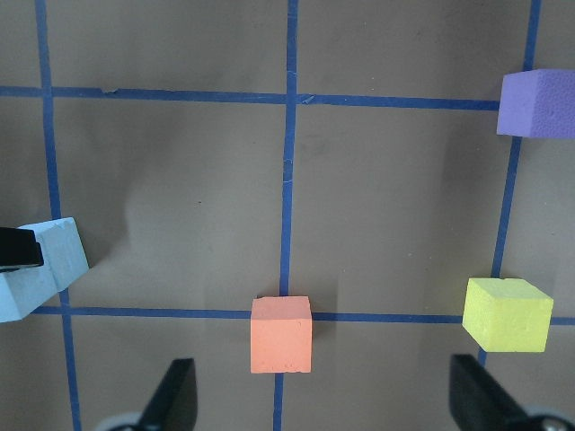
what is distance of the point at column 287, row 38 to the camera 40.8 centimeters
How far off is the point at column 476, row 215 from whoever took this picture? 45.3 centimeters
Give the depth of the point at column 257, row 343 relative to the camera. 41.7 centimeters
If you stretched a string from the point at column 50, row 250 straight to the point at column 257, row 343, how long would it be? 21.8 centimeters
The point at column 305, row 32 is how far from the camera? 40.7 centimeters
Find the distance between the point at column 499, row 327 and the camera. 41.7 centimeters
